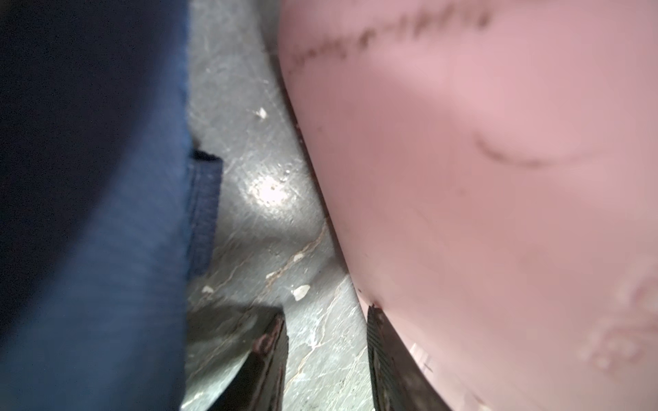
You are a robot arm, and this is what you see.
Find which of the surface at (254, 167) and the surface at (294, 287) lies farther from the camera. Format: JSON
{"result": "surface at (294, 287)"}
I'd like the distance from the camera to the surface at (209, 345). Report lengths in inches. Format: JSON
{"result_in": 3.1}
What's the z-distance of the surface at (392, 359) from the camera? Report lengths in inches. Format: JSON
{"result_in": 2.8}
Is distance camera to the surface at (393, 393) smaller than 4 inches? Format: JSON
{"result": true}
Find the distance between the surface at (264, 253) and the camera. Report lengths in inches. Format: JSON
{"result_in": 3.1}
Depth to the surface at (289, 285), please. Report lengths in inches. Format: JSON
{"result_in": 3.5}
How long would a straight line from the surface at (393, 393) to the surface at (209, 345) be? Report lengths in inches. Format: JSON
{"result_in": 2.4}
